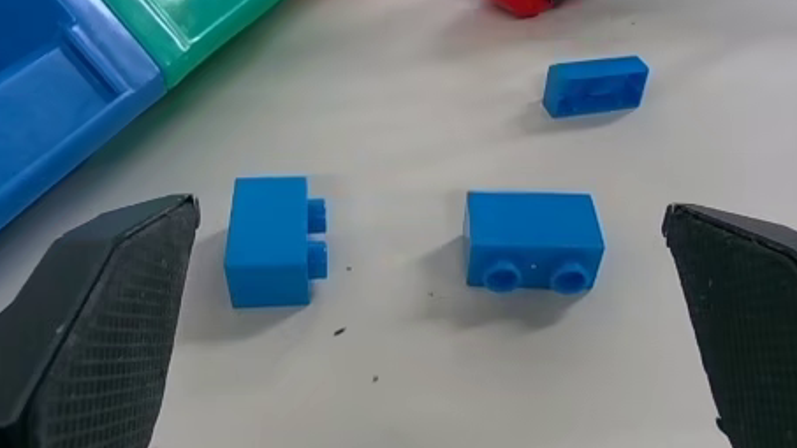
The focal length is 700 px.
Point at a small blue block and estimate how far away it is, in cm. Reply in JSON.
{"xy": [273, 264], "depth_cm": 15.8}
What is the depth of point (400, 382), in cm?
15.2
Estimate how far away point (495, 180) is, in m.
0.20
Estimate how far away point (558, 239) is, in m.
0.16
